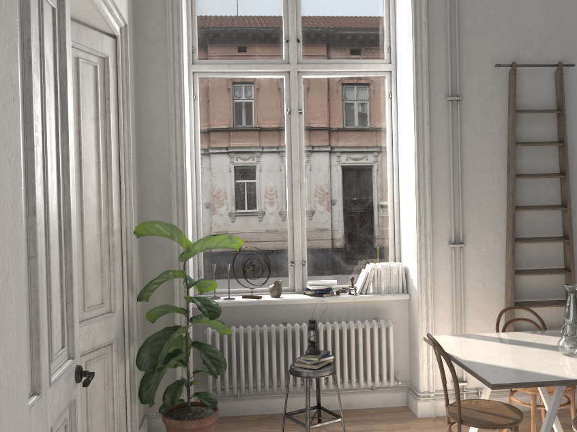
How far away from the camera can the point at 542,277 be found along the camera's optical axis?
16.1 ft

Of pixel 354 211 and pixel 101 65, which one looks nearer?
pixel 101 65

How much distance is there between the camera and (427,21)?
4752mm

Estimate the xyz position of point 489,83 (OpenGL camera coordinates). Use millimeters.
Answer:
(1604, 1059, -4815)

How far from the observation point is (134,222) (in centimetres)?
433

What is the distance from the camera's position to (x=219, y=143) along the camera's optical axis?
5125 mm

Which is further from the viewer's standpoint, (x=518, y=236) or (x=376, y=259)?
(x=376, y=259)

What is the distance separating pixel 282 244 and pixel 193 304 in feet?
3.00

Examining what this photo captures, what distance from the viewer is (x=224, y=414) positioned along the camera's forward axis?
16.2 feet

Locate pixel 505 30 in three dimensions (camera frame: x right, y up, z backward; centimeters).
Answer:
(173, 149, -481)

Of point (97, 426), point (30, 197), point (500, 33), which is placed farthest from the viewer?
point (500, 33)

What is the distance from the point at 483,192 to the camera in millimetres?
4833

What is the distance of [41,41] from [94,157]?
140 centimetres

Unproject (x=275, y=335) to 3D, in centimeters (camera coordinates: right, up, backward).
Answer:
(-11, -94, -479)

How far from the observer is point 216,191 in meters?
5.13

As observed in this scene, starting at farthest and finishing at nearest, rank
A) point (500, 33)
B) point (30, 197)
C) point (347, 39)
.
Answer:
point (347, 39) → point (500, 33) → point (30, 197)

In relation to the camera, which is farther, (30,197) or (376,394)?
(376,394)

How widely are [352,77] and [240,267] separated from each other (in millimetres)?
1903

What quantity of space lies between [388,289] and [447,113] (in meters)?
1.52

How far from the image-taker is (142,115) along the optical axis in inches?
179

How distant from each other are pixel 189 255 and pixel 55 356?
1.75 meters

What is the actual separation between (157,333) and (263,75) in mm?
2354

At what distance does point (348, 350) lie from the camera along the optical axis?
16.3 feet
